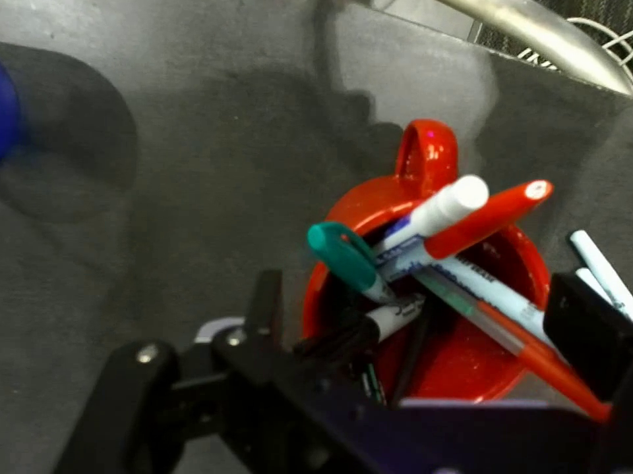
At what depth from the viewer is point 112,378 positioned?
98 millimetres

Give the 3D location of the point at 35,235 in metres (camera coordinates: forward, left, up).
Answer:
(0.251, 0.144, 0.001)

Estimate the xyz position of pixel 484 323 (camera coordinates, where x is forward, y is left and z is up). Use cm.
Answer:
(18.1, -6.3, -3.3)

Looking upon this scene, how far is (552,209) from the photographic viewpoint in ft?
0.82

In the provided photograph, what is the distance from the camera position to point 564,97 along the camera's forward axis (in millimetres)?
235

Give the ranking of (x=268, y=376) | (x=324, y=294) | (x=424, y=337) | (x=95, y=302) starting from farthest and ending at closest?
1. (x=95, y=302)
2. (x=424, y=337)
3. (x=324, y=294)
4. (x=268, y=376)

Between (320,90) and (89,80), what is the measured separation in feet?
0.35

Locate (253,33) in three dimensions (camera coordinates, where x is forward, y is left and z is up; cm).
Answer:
(22.4, 2.9, 9.4)

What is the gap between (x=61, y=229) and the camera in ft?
0.82

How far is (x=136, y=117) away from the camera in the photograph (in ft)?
0.77

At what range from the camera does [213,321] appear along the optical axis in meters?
0.26

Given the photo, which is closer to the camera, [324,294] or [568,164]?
[324,294]

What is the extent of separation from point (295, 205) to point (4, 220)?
0.482 ft

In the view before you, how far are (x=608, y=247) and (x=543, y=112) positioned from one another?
0.270 ft

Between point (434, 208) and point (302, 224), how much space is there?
4.85 inches

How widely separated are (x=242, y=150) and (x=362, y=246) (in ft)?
0.33

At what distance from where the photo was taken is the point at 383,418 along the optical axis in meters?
0.08

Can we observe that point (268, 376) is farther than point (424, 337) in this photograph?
No

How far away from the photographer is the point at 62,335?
0.882 ft

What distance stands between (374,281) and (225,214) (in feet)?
0.34

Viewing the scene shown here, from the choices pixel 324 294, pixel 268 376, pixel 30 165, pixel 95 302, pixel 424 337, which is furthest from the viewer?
pixel 95 302

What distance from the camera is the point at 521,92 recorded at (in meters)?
0.23

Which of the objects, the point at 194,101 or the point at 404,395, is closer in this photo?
the point at 404,395
